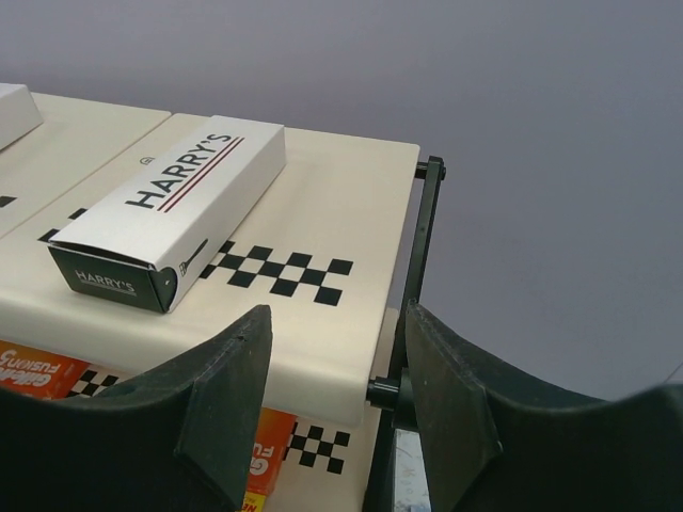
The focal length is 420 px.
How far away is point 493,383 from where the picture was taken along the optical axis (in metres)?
0.079

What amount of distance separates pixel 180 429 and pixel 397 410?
130 millimetres

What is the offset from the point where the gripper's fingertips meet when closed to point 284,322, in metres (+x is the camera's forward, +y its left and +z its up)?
(0.053, 0.026, -0.011)

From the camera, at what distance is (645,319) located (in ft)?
1.718

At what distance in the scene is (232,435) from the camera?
96 millimetres

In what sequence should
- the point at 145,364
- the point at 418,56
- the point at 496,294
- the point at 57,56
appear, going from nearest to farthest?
the point at 145,364 < the point at 418,56 < the point at 57,56 < the point at 496,294

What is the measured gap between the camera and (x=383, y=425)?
325mm

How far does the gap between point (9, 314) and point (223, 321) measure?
0.347 ft

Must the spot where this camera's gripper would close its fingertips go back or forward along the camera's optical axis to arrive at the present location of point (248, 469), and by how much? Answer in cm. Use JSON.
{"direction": "back", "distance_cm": 3.6}

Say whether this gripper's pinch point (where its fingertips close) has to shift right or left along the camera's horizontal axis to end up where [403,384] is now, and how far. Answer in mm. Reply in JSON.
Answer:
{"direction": "right", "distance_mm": 28}

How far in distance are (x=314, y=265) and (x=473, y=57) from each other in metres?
0.259

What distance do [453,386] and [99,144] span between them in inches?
14.03

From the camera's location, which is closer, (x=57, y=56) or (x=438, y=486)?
(x=438, y=486)

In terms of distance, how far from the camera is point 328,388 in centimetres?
17.8

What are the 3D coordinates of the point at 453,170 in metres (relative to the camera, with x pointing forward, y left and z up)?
(0.436, -0.116, 0.094)

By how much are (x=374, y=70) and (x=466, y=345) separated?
343 millimetres

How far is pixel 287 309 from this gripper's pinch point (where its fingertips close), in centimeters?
6.6

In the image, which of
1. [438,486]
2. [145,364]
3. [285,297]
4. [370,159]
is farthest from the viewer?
[370,159]

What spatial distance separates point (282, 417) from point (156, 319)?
7.72 inches

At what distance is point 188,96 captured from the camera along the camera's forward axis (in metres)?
0.424

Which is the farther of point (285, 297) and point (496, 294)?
point (496, 294)

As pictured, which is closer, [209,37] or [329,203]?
[329,203]

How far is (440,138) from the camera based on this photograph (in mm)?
417

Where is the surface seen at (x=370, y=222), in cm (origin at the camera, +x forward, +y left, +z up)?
(27.0, -1.9, 2.5)

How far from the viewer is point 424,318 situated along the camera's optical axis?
0.416 ft

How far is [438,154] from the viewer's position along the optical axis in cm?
42.7

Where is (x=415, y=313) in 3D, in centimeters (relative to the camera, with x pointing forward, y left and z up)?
(13.3, -2.3, -1.7)
